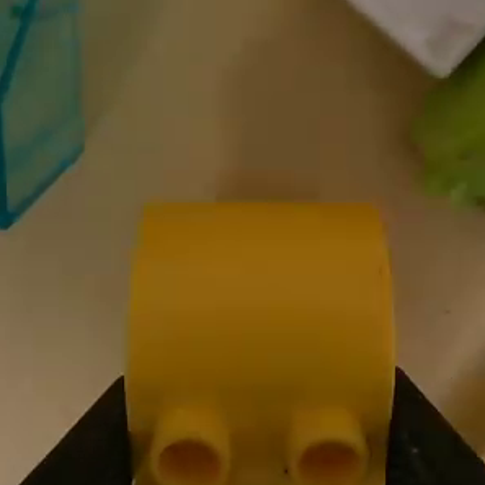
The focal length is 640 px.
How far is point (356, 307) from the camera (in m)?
0.076
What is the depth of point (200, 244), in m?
0.081
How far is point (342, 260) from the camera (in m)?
0.080
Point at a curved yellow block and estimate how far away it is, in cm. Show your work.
Position in the image: (258, 301)
Endpoints: (124, 382), (394, 382)
Size in pixels = 394 − 124 = 270 px
True size ≈ 3.2 cm
Distance = focal length × true size ÷ size in pixels = 640 × 3.2 ÷ 270 = 7.6 cm
